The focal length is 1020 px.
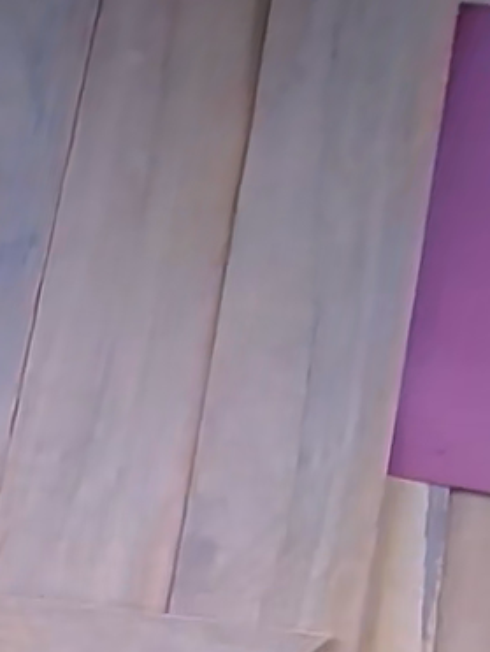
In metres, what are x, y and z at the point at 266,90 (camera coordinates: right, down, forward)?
(0.009, -0.100, 0.450)

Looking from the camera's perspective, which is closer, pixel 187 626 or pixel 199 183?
pixel 187 626

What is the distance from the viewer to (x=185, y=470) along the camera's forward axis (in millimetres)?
425

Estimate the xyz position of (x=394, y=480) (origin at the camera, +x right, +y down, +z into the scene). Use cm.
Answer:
(6.3, 6.5, 42.3)

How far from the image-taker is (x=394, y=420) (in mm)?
423

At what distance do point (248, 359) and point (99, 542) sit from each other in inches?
3.93

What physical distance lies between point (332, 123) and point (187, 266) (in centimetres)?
8.6

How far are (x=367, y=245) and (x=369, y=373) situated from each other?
54mm

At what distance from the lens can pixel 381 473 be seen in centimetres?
41.9

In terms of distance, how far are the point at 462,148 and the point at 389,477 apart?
142 mm

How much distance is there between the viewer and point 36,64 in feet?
1.513

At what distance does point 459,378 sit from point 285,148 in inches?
4.84

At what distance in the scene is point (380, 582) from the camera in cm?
41.1

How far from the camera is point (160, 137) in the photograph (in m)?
0.451

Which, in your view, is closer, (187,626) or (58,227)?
(187,626)

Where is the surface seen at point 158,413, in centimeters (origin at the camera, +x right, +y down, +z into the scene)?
(-3.7, 3.7, 43.1)

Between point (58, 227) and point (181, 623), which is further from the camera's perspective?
point (58, 227)

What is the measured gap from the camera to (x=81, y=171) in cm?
45.2

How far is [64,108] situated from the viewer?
456 millimetres

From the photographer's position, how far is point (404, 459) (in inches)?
16.64

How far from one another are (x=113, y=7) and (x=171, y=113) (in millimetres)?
56
